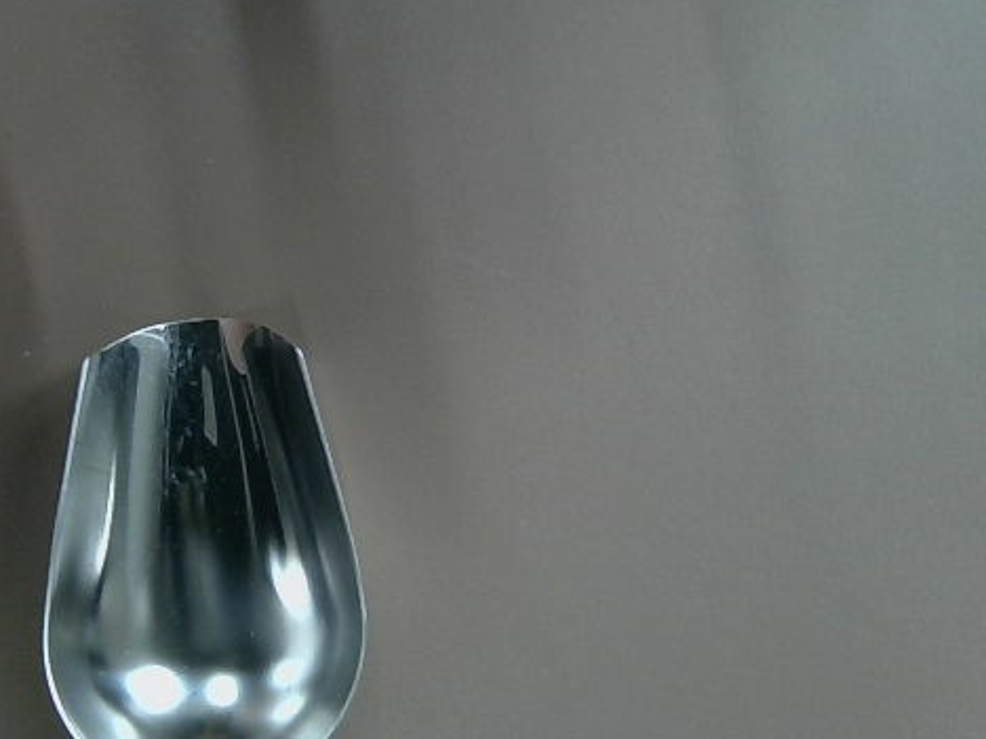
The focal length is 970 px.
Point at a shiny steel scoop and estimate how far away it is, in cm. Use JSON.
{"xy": [205, 596], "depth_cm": 30.1}
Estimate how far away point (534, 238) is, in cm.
32.9
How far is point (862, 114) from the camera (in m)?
0.326
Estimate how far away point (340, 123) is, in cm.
32.7
